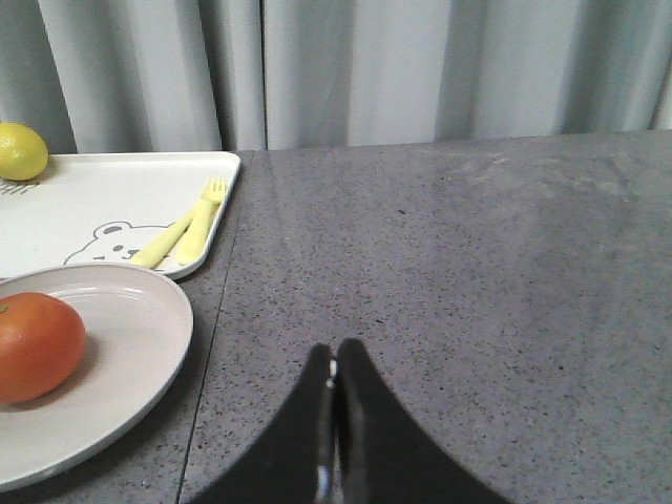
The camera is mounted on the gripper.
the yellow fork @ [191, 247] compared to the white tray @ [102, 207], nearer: The yellow fork.
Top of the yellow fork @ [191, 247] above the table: 0.02 meters.
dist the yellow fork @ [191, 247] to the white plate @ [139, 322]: 0.09 meters.
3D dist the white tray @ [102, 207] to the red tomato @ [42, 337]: 0.27 meters.
